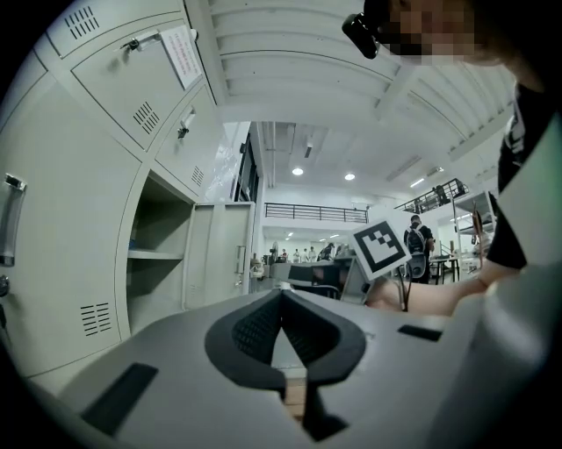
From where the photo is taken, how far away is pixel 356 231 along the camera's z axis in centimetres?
15.0

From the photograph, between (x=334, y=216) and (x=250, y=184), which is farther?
(x=334, y=216)

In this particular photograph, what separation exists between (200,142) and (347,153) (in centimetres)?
569.5

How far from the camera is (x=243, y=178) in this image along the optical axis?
3.809 metres

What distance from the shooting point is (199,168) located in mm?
475

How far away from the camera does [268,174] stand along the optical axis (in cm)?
629.3

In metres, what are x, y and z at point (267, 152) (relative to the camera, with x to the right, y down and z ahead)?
(-0.473, -2.885, 4.899)

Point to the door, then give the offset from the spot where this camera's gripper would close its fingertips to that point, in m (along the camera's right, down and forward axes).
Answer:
[219, 263], offset (-0.211, 0.079, 0.306)

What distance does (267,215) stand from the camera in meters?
6.809

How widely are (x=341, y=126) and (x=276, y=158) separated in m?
4.555

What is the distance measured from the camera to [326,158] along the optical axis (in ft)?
16.823

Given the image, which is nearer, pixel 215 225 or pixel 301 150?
pixel 215 225

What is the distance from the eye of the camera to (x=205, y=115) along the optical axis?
1.386ft

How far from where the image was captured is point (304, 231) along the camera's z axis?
6.619 metres

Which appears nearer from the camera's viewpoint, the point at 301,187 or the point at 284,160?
the point at 284,160

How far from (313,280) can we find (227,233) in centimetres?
35.8

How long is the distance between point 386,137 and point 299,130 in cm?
353.0

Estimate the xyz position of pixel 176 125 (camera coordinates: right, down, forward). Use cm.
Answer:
(-32.1, -30.8, 29.3)
